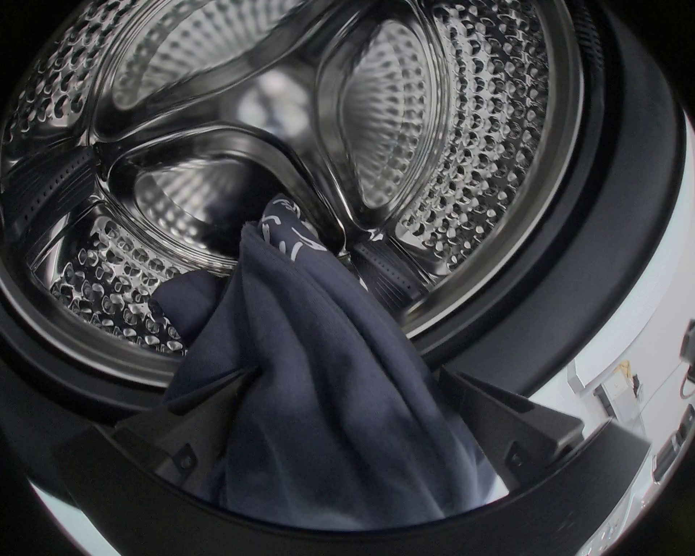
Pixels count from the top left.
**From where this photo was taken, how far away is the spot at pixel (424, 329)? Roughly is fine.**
5 inches

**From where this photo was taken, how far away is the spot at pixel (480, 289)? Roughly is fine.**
4 inches

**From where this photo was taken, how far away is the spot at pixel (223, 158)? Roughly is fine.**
7 inches

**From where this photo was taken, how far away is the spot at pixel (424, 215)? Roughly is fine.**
10 inches

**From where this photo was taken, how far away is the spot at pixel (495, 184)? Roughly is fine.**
6 inches

